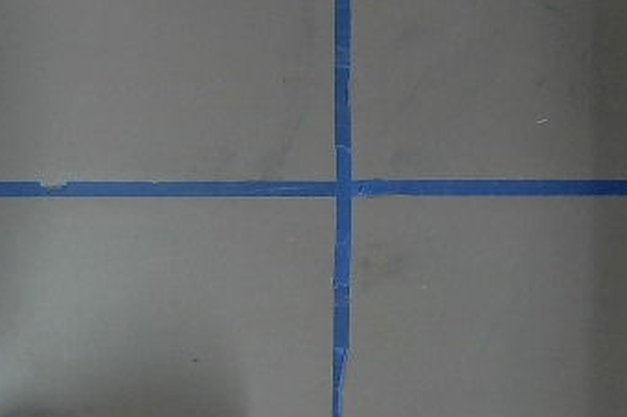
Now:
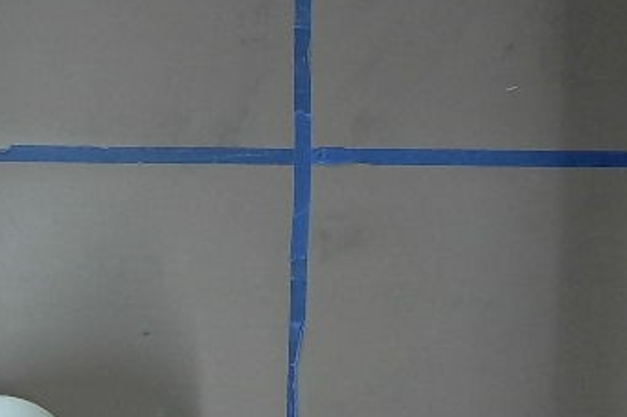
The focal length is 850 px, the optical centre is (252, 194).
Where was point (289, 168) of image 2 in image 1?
[331, 199]
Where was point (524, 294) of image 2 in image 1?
[559, 318]
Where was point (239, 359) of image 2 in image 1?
[286, 384]
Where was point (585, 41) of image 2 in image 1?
[611, 75]
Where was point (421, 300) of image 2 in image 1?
[460, 325]
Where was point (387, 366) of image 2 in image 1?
[427, 389]
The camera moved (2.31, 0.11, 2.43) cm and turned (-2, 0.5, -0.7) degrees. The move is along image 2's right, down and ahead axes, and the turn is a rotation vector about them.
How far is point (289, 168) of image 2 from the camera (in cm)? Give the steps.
In image 1: (331, 199)
Lens distortion: small
With the camera's turn undone = (331, 199) rotated by (2, -0.5, 0.7) degrees = (324, 170)
Parallax in x = 324 − 289 = 35 px
Pixels from centre = 324 − 252 = 72 px
Depth = (focal length × move right − pixels from centre × move ahead) ÷ parallax = (850 × 2.31 − 72 × 2.43) ÷ 35 = (1963.5 − 174.96) ÷ 35 = 1788.54 ÷ 35 = 51.1 cm
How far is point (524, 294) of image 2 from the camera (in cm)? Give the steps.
In image 1: (559, 318)
Lens distortion: small
With the camera's turn undone = (559, 318) rotated by (2, -0.5, 0.7) degrees = (548, 291)
Parallax in x = 548 − 524 = 24 px
Pixels from centre = 548 − 252 = 296 px
Depth = (focal length × move right − pixels from centre × move ahead) ÷ parallax = (850 × 2.31 − 296 × 2.43) ÷ 24 = (1963.5 − 719.28) ÷ 24 = 1244.22 ÷ 24 = 51.8 cm
